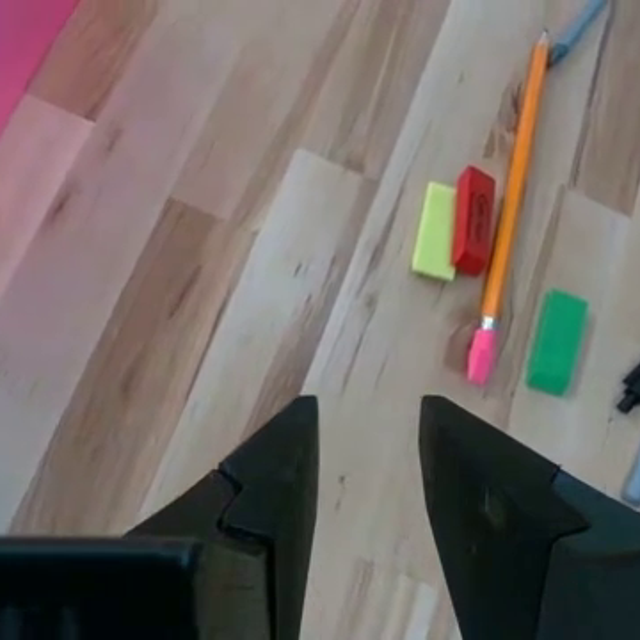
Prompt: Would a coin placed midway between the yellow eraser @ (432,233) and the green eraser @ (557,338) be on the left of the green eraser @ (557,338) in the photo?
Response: yes

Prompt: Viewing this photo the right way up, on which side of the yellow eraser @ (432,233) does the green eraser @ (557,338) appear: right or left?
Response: right

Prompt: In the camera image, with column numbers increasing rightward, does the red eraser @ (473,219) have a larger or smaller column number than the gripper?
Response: larger

